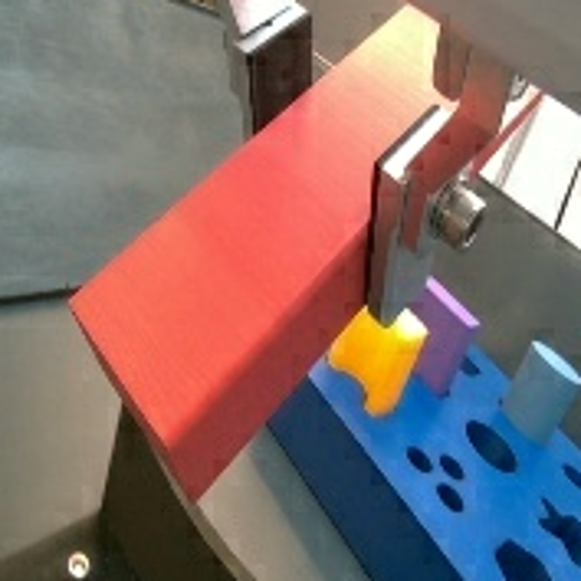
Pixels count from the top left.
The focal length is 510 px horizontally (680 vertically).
Question: For this image, determine the depth of pixel 247,480. No need to be exact.
Answer: 13in

Question: Would you say pixel 185,27 is behind pixel 257,129, depth-wise, from the camera's view?
Answer: Yes

Question: When you look at this picture and think about how far things are from the camera, which would you say is nearer, pixel 539,31 or pixel 434,487?
Answer: Pixel 539,31

Question: Tell me the distance from the viewpoint to pixel 507,185. No need to be exact.
Answer: 25in

